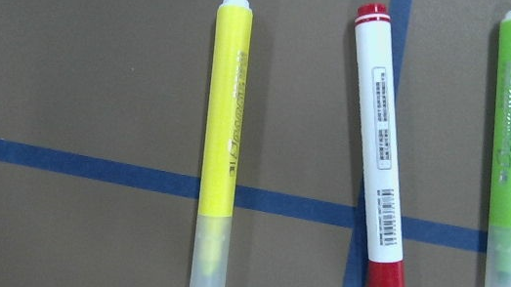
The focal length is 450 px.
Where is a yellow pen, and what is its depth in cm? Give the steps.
Location: (234, 24)
Opposite edges: (204, 145), (238, 149)
Apparent size = √((238 − 204)² + (149 − 145)²) = 34 px
Physical size ≈ 1.5 cm
Depth = focal length × physical size / apparent size = 450 × 1.5 / 34 = 19.9 cm
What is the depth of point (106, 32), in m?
0.211
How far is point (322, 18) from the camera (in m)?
0.211
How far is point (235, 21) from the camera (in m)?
0.198
